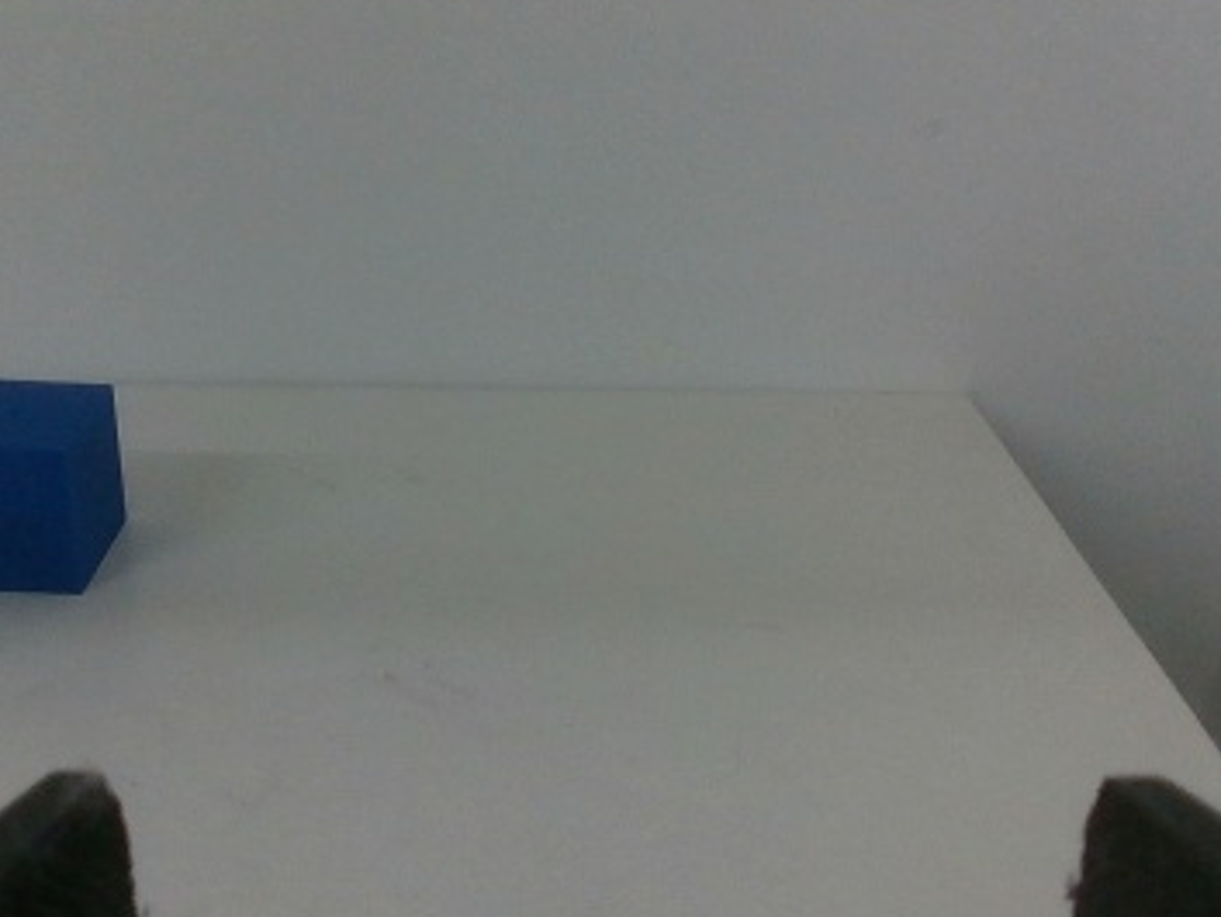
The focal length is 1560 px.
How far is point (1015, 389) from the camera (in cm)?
67.2
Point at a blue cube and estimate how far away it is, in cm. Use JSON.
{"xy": [12, 455], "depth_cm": 47.6}
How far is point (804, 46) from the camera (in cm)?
60.6
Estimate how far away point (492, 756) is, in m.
0.424
